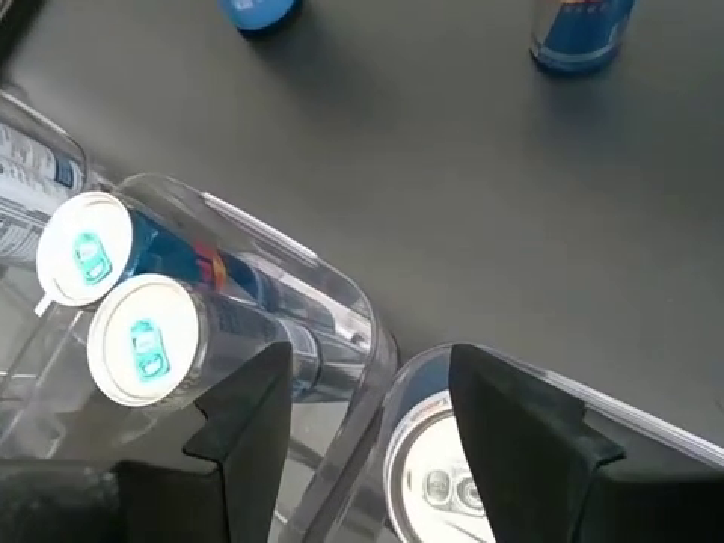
| point (628, 435) depth value | 6.8 cm |
| point (47, 394) observed depth | 35.9 cm |
| point (503, 27) camera depth | 33.6 cm |
| range to point (183, 190) | 37.5 cm |
| distance camera to point (331, 309) | 31.8 cm |
| farther object (point (358, 469) | point (201, 219)) | point (201, 219) |
